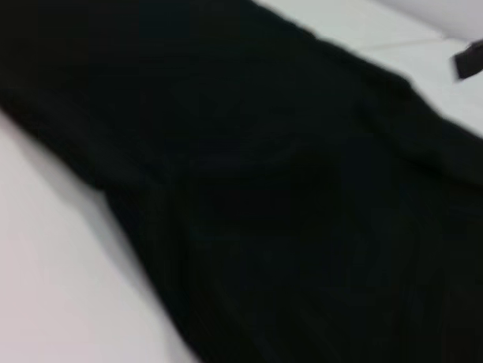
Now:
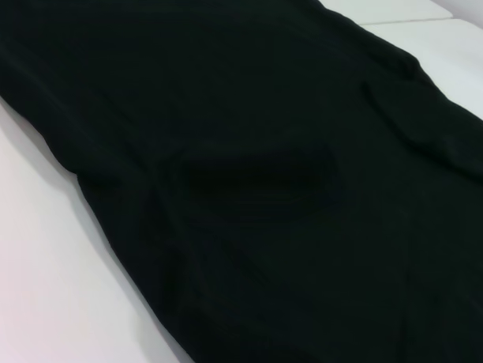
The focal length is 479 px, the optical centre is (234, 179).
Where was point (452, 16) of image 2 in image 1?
[444, 36]
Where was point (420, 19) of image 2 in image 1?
[410, 41]
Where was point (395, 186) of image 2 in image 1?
[390, 200]
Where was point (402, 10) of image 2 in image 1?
[392, 34]
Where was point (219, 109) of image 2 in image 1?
[219, 138]
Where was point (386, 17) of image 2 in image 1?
[377, 41]
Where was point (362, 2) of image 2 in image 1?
[353, 29]
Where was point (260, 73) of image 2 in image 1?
[257, 102]
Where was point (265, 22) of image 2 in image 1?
[260, 54]
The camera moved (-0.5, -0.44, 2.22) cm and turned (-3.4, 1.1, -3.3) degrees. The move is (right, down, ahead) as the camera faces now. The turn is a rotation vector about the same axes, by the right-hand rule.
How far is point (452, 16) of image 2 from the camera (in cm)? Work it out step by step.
In image 1: (444, 36)
Lens distortion: small
Corrected for the turn = (444, 36) rotated by (3.4, -1.1, 3.3) degrees = (446, 18)
Disparity in x = 446 - 452 = -6 px, too small to triangulate
Depth ≈ 84.3 cm
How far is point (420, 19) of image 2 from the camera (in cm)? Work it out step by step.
In image 1: (410, 41)
Lens distortion: small
Corrected for the turn = (410, 41) rotated by (3.4, -1.1, 3.3) degrees = (411, 21)
Disparity in x = 411 - 420 = -9 px, too small to triangulate
Depth ≈ 76.2 cm
